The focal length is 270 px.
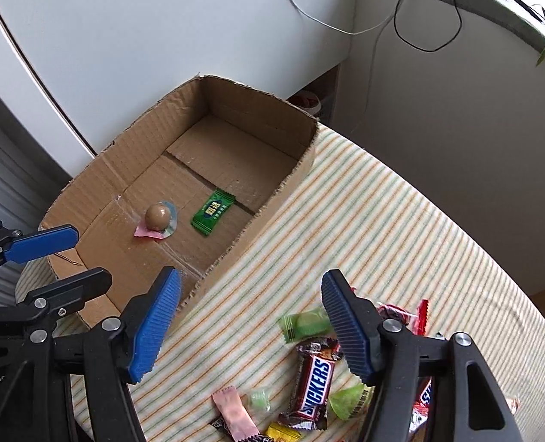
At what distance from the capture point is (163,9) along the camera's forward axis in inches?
7.53

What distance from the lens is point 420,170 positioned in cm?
63.4

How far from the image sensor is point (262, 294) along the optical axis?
218mm

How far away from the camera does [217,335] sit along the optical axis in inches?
7.99

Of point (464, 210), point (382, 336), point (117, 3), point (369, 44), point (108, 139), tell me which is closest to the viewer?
point (382, 336)

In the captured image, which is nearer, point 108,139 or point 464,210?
point 108,139

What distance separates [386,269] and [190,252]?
17.9 centimetres

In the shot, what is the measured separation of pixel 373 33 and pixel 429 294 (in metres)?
0.54

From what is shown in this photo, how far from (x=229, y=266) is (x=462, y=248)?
23.7cm

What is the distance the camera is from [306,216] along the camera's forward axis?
0.25m

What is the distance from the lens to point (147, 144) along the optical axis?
0.836 feet

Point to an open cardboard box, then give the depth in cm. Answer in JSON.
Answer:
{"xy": [282, 190], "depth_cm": 19.6}

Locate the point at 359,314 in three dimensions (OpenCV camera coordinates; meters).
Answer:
(0.031, 0.033, 0.084)

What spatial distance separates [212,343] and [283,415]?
8.5 centimetres

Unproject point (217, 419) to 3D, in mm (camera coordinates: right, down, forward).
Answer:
(-41, 168, 170)

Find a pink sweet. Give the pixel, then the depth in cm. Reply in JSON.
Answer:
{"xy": [234, 412], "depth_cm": 16.7}

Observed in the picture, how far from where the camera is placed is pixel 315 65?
47.9 cm

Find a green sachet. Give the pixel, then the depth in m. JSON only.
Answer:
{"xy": [213, 211], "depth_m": 0.242}

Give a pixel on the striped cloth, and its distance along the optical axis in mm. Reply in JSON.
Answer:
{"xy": [397, 225], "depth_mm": 237}

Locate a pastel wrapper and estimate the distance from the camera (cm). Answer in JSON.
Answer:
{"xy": [157, 217], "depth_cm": 23.1}

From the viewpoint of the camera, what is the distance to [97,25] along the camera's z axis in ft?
0.50

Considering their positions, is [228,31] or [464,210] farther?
[464,210]
